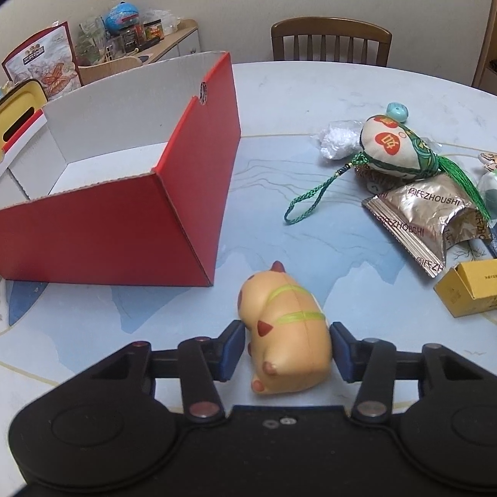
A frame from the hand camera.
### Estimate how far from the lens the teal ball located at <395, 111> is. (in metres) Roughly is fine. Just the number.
0.32

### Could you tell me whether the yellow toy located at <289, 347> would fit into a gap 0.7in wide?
no

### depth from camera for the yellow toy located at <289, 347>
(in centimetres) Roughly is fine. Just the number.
13

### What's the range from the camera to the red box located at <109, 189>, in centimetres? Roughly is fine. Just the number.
12

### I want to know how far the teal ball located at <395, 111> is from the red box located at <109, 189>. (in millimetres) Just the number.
348

